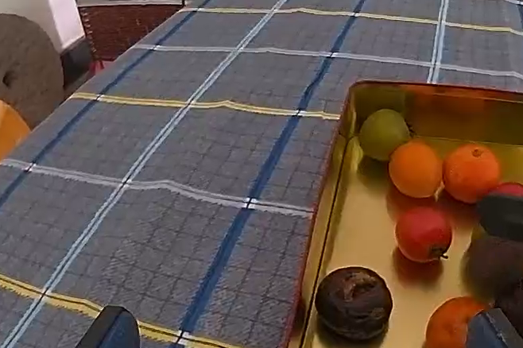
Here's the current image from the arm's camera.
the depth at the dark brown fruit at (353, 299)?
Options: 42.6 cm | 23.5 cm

23.5 cm

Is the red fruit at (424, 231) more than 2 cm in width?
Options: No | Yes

Yes

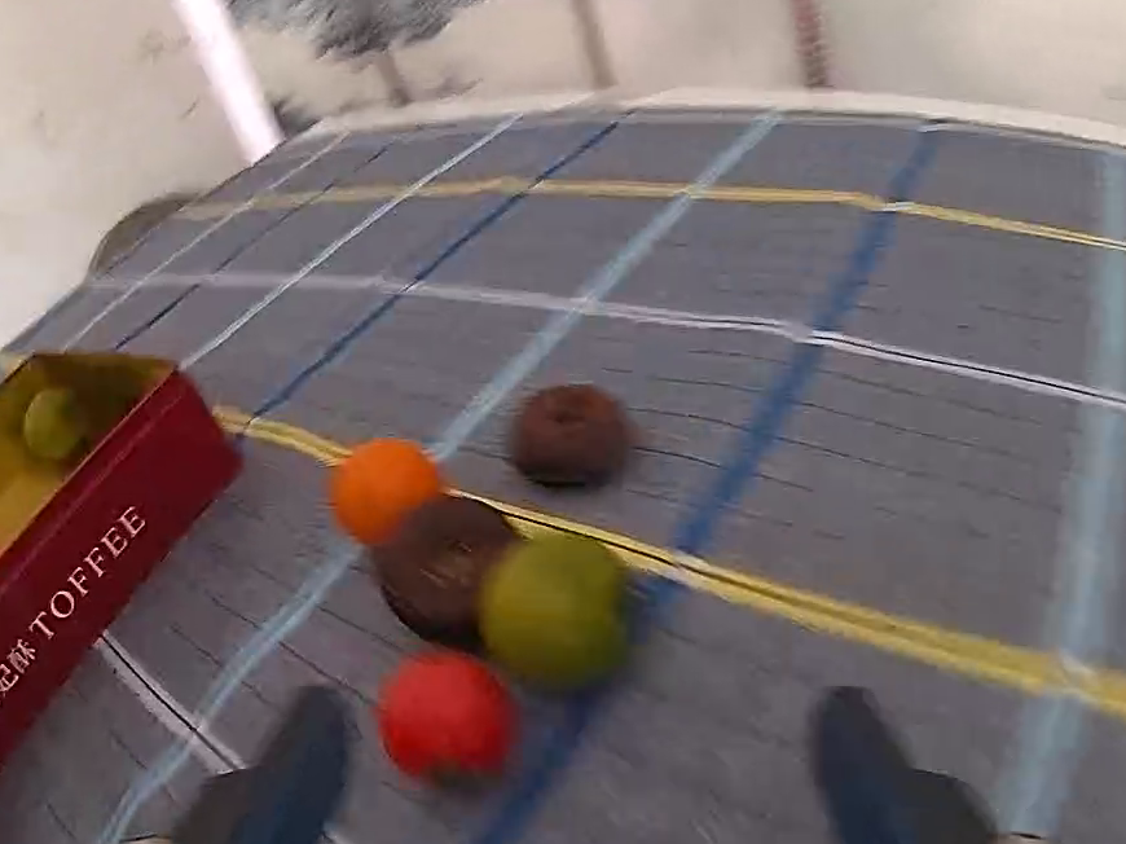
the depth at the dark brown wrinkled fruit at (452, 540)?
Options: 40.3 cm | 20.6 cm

20.6 cm

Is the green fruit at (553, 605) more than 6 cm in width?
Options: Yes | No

No

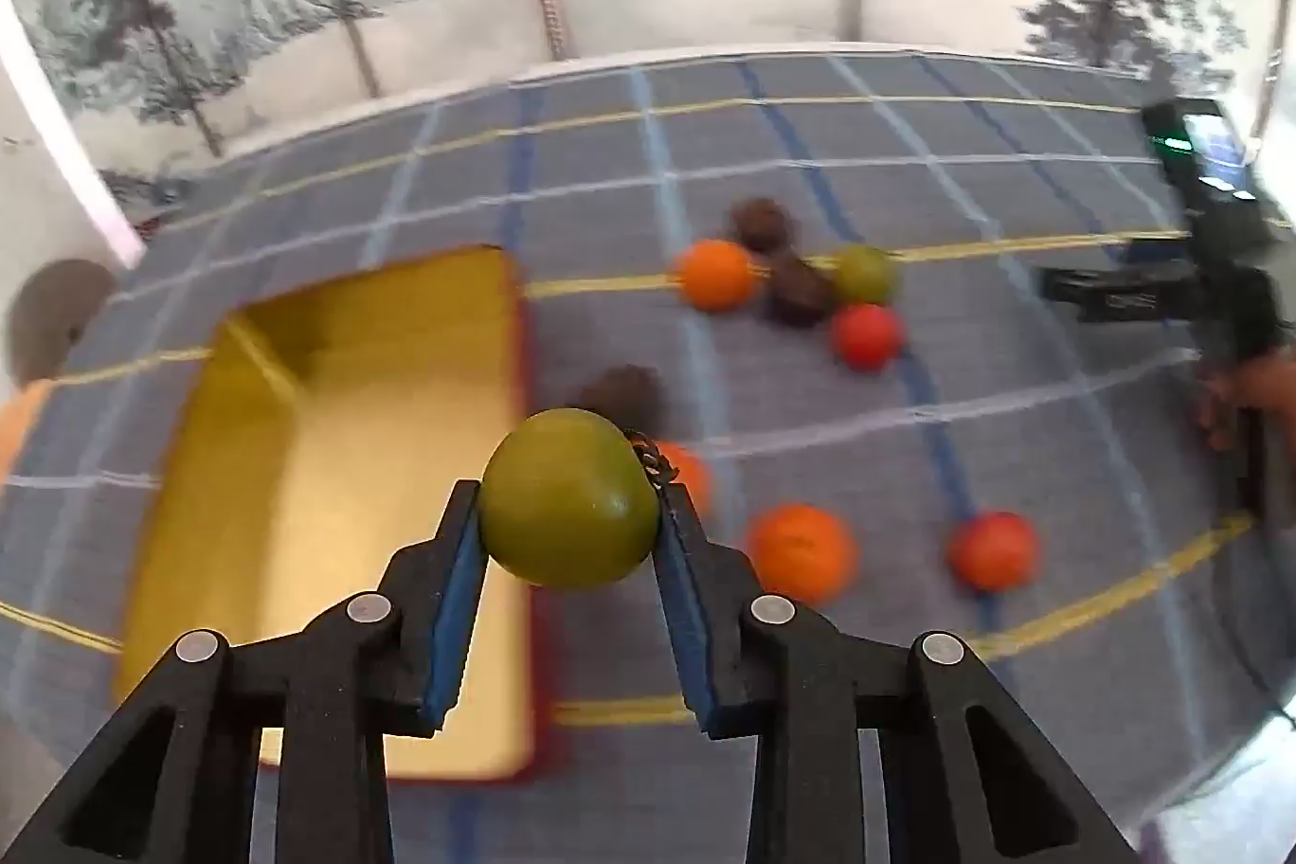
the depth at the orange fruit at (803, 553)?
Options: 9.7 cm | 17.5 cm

17.5 cm

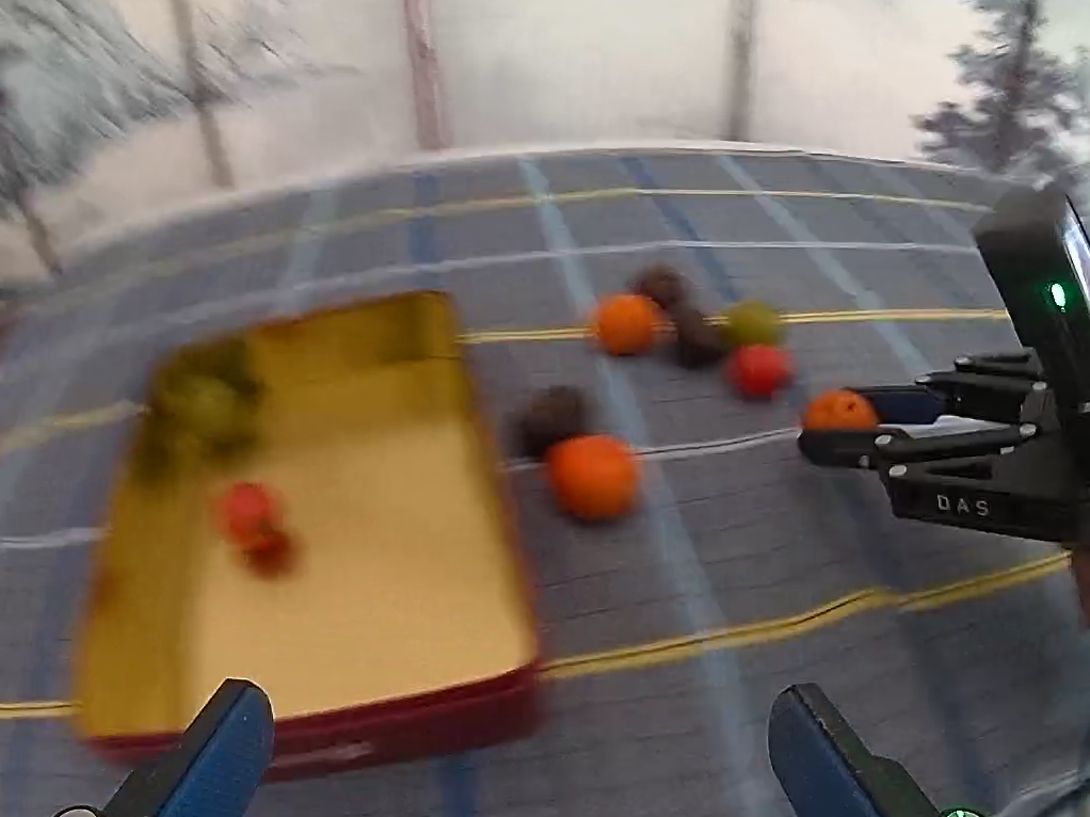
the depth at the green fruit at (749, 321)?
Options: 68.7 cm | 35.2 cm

35.2 cm

